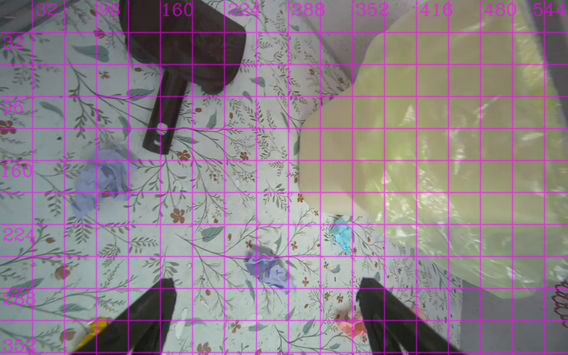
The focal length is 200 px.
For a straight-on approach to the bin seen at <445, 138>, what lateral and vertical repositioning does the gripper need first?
0.145 metres right and 0.042 metres up
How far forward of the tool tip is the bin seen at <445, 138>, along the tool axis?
roughly 0.091 metres
